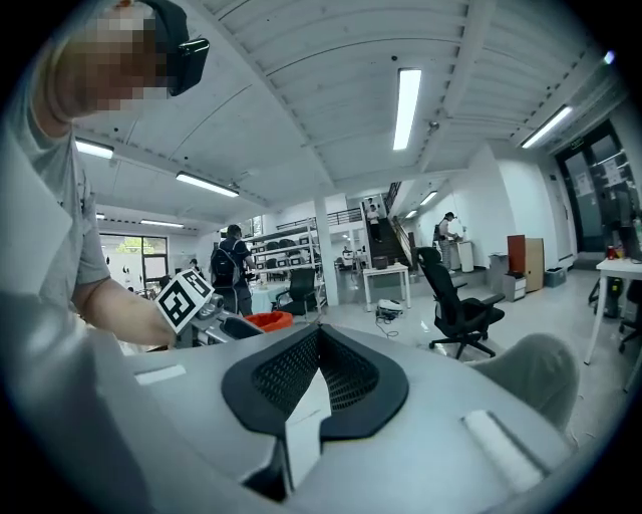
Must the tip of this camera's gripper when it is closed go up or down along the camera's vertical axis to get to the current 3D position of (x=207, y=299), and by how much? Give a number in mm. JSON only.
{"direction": "down", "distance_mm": 29}

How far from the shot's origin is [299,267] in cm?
327.9

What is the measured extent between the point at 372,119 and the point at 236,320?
8.490 feet

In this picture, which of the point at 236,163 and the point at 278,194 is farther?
the point at 278,194

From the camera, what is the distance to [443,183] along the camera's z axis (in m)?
3.537

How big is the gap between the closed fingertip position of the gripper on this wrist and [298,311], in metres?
2.086

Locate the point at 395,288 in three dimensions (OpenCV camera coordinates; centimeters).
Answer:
(186.8, 97.1, 357.4)

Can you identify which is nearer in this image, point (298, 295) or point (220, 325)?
point (220, 325)

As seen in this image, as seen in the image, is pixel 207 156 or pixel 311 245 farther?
pixel 311 245

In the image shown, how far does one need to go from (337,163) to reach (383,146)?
929mm

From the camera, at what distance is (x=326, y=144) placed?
2.174 meters

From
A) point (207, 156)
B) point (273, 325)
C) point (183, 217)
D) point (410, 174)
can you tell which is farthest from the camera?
point (183, 217)

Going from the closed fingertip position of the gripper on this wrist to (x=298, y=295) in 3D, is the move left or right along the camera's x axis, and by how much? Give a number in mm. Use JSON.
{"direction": "left", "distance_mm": 372}

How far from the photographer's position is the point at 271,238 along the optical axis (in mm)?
3777

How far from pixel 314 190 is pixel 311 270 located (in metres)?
2.164

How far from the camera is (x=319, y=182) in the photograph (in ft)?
11.302

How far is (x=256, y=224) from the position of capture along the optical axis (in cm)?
544.0

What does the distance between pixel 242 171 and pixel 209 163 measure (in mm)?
631

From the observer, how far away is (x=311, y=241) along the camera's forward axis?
3082 mm

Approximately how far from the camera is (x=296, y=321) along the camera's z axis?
8.606ft

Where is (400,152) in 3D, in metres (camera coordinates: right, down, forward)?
(1.522, -1.904, 2.448)

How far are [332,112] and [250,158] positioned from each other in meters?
1.508

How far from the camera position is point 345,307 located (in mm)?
3120

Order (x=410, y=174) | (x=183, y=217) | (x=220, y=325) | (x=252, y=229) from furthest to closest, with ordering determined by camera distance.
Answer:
(x=252, y=229), (x=183, y=217), (x=410, y=174), (x=220, y=325)

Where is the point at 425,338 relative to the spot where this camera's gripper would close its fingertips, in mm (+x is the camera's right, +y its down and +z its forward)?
(1248, 1006, 1352)

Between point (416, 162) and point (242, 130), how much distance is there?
3.395 m

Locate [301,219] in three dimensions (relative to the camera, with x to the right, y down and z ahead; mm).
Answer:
(-703, -1058, 5079)
